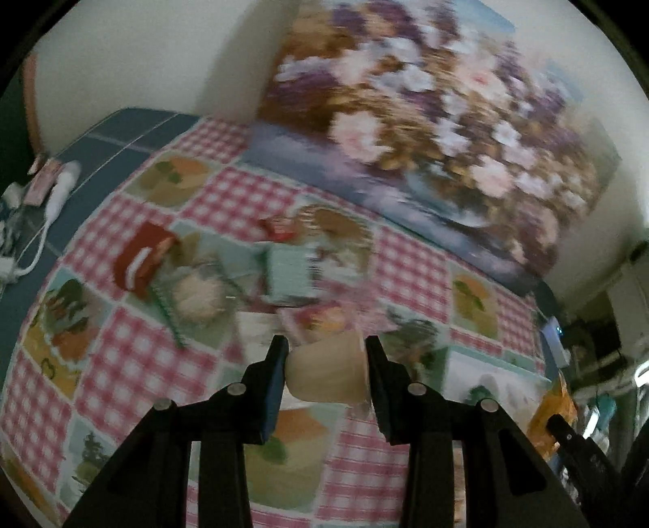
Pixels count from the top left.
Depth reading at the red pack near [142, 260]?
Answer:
19.3 cm
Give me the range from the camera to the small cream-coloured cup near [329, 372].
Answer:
9.5 cm
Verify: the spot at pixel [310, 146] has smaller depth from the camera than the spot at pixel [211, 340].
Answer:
nope
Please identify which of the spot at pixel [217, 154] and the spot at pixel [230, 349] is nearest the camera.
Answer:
the spot at pixel [230, 349]
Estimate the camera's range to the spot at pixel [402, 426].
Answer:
6.1 cm
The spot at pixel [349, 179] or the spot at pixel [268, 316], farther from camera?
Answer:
the spot at pixel [349, 179]
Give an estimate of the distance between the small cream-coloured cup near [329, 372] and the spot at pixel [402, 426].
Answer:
4.0 cm
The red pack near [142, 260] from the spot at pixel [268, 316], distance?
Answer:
13.7 cm
